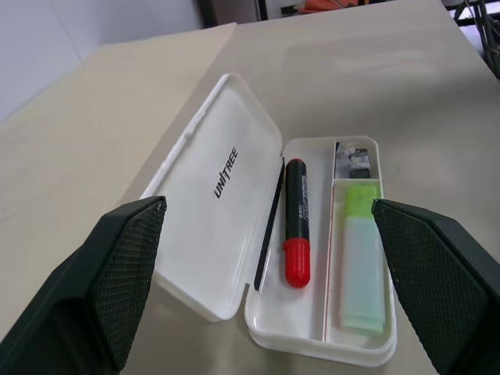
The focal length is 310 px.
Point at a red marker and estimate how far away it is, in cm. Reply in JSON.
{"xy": [295, 246], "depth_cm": 21.7}
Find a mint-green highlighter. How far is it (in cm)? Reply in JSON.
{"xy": [362, 294], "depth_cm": 19.3}
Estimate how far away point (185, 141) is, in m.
0.199
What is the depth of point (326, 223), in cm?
24.2
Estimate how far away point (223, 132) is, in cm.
23.7
